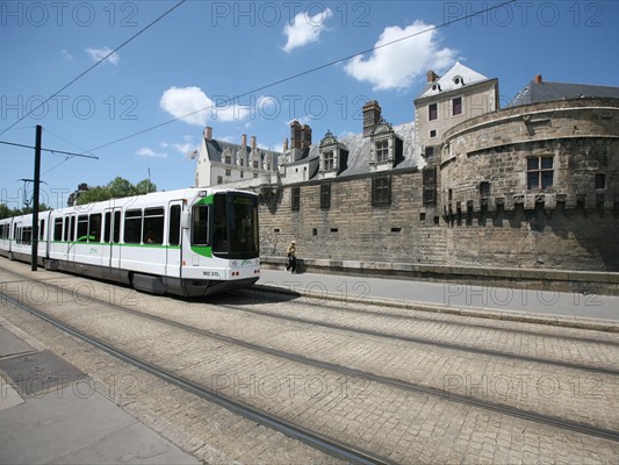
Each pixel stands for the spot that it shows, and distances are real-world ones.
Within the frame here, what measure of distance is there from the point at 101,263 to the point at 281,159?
24169 millimetres

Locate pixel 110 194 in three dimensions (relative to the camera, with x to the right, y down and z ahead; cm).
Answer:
(-3074, -589, 5063)

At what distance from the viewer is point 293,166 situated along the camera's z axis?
29.3m

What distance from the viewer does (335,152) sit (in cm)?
2564

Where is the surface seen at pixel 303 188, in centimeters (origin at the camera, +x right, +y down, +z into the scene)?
(-42, -356, 2573)

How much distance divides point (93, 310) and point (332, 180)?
18.8 metres

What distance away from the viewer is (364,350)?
5063mm

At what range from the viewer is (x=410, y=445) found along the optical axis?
2707 mm

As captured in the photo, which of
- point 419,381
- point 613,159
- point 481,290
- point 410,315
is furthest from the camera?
point 613,159

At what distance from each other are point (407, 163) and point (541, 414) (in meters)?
20.9

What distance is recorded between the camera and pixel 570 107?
12455mm

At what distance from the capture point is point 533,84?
2508cm

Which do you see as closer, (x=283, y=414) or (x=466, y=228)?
(x=283, y=414)

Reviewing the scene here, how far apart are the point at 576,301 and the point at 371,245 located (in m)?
13.6

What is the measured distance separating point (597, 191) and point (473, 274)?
676cm

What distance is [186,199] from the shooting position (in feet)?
28.5

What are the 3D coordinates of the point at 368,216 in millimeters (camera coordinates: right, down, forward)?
(4208, -1113, 21967)

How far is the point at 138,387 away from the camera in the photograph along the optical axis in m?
3.87

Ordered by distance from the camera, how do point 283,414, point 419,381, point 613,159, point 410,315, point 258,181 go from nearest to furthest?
1. point 283,414
2. point 419,381
3. point 410,315
4. point 613,159
5. point 258,181

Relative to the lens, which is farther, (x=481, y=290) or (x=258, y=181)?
(x=258, y=181)

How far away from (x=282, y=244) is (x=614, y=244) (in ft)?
68.2

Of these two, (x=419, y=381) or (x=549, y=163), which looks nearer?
(x=419, y=381)

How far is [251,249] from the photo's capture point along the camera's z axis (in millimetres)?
8924
